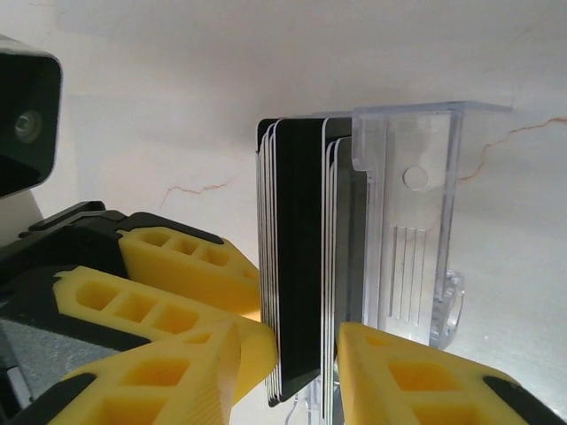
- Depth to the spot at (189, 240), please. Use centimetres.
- roughly 14 centimetres
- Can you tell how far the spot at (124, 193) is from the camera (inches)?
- roughly 13 inches
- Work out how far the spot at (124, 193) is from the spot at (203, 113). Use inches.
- roughly 6 inches
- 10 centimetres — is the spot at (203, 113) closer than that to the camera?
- no
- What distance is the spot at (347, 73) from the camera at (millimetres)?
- roughly 176 millimetres
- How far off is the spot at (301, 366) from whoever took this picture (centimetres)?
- roughly 12 centimetres
